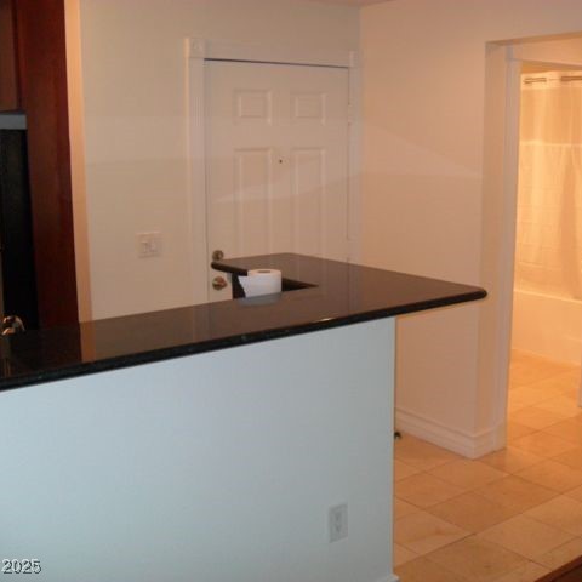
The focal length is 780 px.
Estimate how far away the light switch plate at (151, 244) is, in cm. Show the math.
Edges: (149, 232), (149, 257)
True span ≈ 12.2 cm
Apparent span = 257 - 232 = 25 px
Distance = focal length × true span / apparent span = 780 × 12.2 / 25 = 380.6 cm
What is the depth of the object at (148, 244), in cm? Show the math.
Edges: (149, 232), (149, 257)
True span ≈ 12.2 cm
Apparent span = 257 - 232 = 25 px
Distance = focal length × true span / apparent span = 780 × 12.2 / 25 = 380.6 cm
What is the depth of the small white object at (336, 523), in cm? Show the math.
Edges: (338, 504), (338, 541)
True span ≈ 11.9 cm
Apparent span = 541 - 504 = 37 px
Distance = focal length × true span / apparent span = 780 × 11.9 / 37 = 250.9 cm
